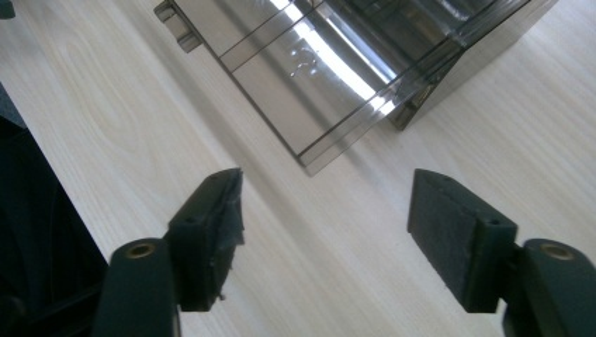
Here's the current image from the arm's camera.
camera depth of the spot at (152,174)	24 cm
nearer the camera, the spot at (159,157) or the spot at (439,212)	the spot at (439,212)
lens-to-spot at (343,219) distance	23 cm
3D distance between the spot at (99,229) and the spot at (152,174)	6 cm
dist the spot at (343,219) to the spot at (159,157)	15 cm
